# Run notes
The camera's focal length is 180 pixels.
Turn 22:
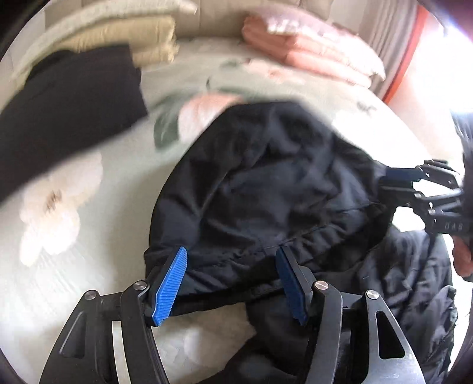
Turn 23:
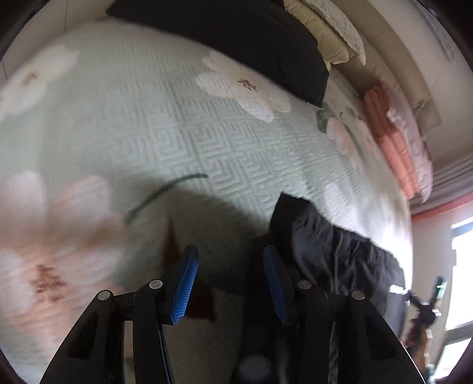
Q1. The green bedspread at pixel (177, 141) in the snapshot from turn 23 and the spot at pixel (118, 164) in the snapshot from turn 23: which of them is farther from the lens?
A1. The farther one is the green bedspread at pixel (177, 141) in the snapshot from turn 23.

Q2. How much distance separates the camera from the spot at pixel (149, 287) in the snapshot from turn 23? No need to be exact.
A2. Depth: 7 cm.

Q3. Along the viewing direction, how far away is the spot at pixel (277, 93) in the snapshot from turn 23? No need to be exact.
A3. Approximately 31 cm.

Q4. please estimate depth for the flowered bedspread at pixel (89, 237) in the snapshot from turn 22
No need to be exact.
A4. Looks like 15 cm.

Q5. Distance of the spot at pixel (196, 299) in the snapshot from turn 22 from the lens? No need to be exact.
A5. About 12 cm from the camera.

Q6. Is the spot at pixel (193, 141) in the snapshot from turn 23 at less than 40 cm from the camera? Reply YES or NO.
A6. YES.

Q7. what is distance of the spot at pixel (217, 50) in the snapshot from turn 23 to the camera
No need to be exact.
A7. 28 cm or so.

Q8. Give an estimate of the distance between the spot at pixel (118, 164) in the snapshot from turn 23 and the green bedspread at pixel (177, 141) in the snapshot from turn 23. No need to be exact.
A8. Best guess: 7 cm.

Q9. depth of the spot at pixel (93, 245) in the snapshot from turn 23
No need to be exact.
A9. The depth is 12 cm.

